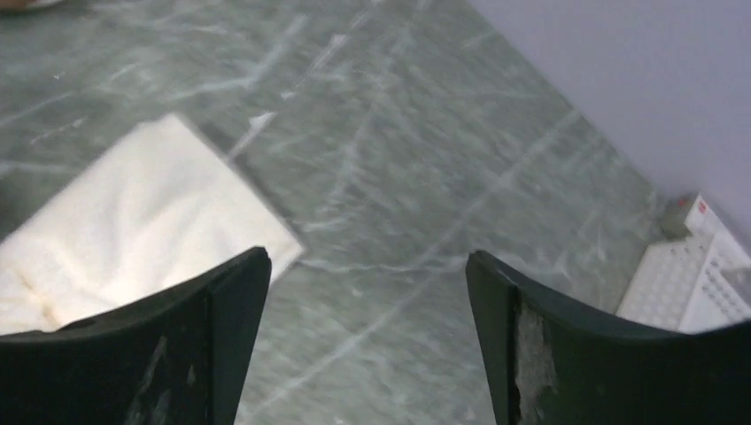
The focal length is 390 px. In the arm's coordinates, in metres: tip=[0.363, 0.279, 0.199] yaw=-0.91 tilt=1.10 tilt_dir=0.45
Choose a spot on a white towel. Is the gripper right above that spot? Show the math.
White towel: pixel (160, 212)
Going straight down, the gripper lands at: (292, 272)
Error right in the image ≈ -0.099 m
Error up in the image ≈ 0.041 m
Image right, in the arm's axes = (cos(yaw), sin(yaw)) = (cos(-0.91), sin(-0.91)) = (0.614, -0.790)
Image up, in the arm's axes = (-sin(yaw), cos(yaw)) = (0.790, 0.614)
Move = error right × image right + error up × image up = -0.099 × (0.614, -0.790) + 0.041 × (0.790, 0.614) = (-0.028, 0.103) m
New position = tip + move = (0.363, 0.279) + (-0.028, 0.103) = (0.335, 0.382) m
Distance to move = √((-0.028)² + 0.103²) = 0.107 m
Lined up (within 0.02 m)? 0.107 ≥ 0.02, so no
